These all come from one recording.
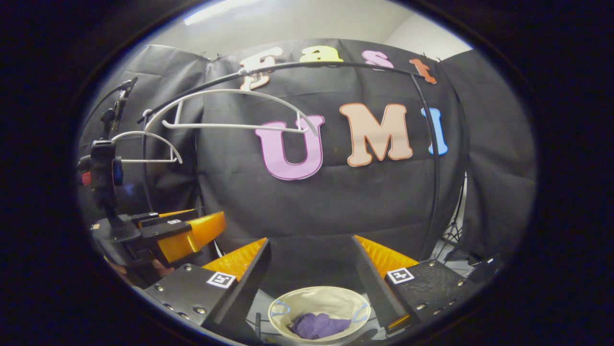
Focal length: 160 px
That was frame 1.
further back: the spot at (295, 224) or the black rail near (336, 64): the spot at (295, 224)
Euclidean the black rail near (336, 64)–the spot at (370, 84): 44 centimeters
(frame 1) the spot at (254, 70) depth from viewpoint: 25 centimeters
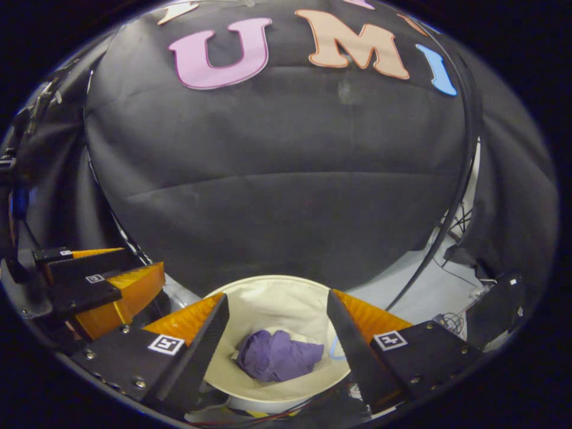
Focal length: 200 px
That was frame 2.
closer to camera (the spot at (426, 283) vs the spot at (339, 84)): the spot at (339, 84)
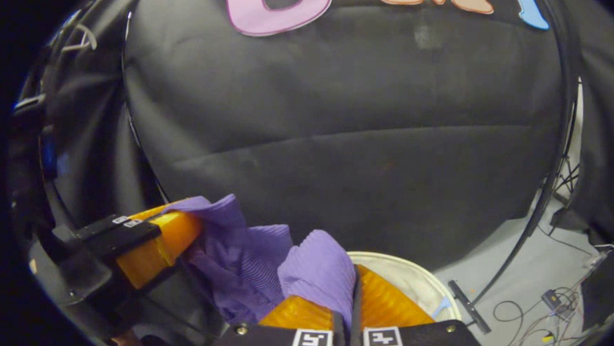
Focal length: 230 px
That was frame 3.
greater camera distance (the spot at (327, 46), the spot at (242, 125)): the spot at (242, 125)
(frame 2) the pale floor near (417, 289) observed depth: 78 centimeters
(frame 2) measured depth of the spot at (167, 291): 73 centimeters
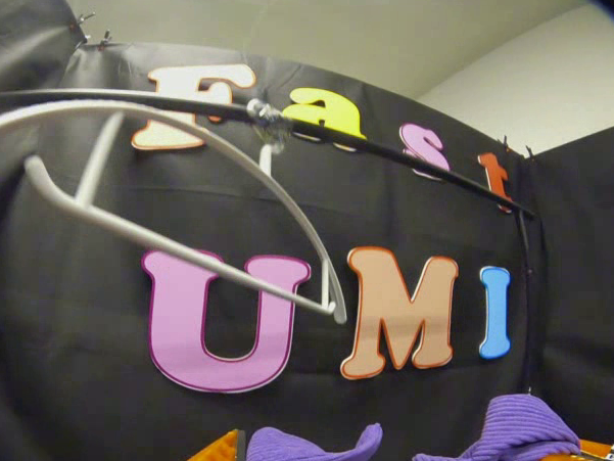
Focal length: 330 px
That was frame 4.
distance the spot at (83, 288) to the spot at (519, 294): 105 centimeters
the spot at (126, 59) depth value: 68 centimeters
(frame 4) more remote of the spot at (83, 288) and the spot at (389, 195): the spot at (389, 195)
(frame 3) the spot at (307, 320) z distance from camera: 8 centimeters
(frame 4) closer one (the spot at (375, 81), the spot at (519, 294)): the spot at (519, 294)
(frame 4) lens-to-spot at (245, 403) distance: 46 centimeters
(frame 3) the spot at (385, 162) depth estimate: 49 centimeters
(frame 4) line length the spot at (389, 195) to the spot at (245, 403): 57 centimeters
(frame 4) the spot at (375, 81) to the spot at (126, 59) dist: 167 centimeters
